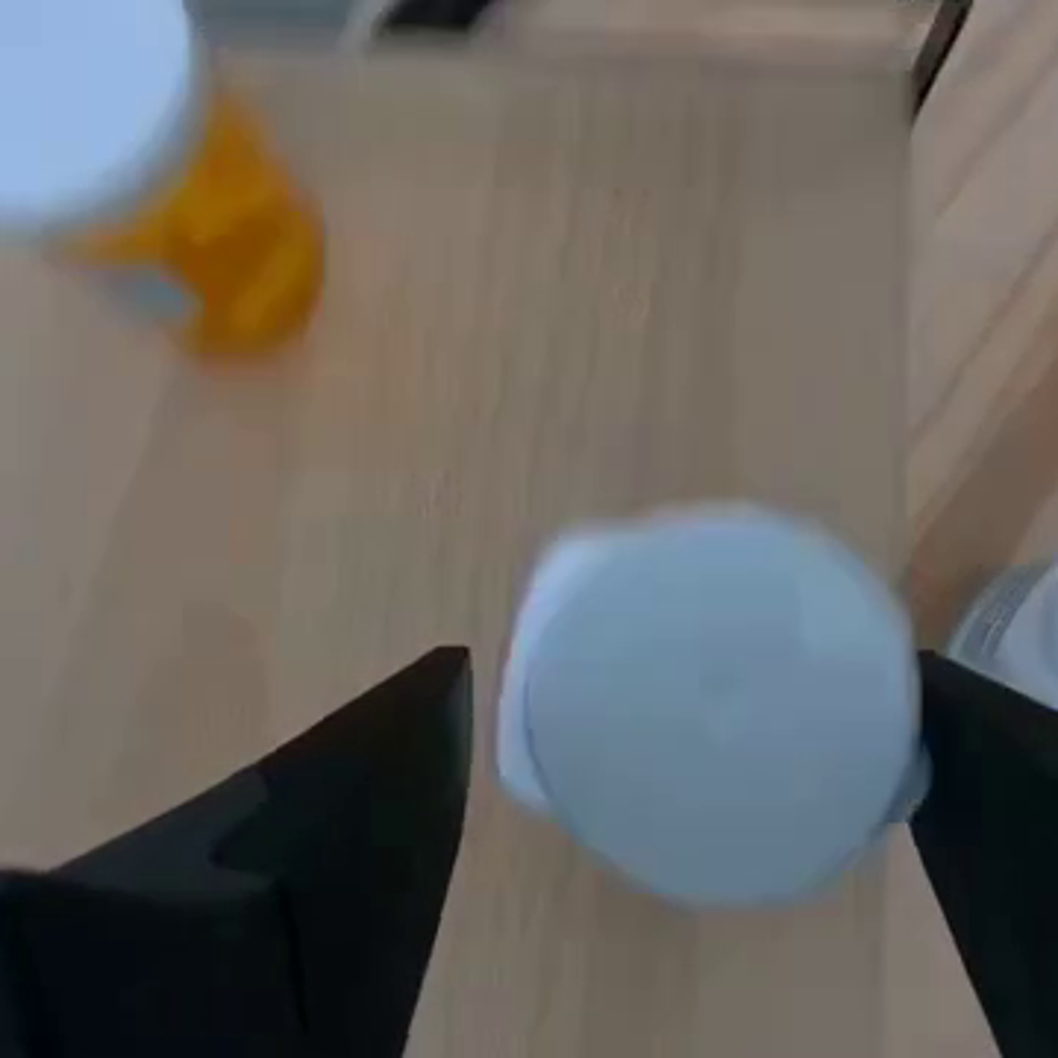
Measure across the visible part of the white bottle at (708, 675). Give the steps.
Actual size ~ 3.9 cm
Opposite edges: (708, 506), (708, 903)
Apparent size = 903 - 506 = 397 px
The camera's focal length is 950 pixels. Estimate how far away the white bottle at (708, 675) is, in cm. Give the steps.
Depth = focal length * actual size / apparent size = 950 * 3.9 / 397 = 9.3 cm
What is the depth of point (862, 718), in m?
0.09
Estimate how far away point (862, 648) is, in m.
0.09
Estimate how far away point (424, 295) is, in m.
0.19
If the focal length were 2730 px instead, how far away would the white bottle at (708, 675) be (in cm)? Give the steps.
Depth = focal length * actual size / apparent size = 2730 * 3.9 / 397 = 26.8 cm
